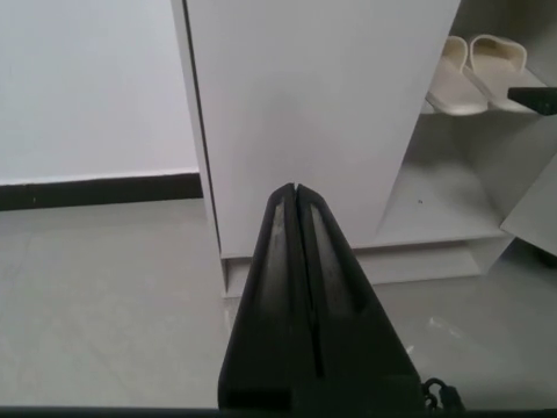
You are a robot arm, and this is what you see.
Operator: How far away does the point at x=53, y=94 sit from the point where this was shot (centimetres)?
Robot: Around 51.0 centimetres.
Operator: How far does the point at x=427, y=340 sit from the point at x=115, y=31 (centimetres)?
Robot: Close to 59.8 centimetres.
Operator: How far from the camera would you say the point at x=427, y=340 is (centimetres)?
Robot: 55.5 centimetres.
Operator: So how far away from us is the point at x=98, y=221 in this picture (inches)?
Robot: Close to 25.0 inches.
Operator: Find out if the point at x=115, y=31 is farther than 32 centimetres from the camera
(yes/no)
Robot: yes
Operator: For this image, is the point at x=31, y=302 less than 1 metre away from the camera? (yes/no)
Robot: yes
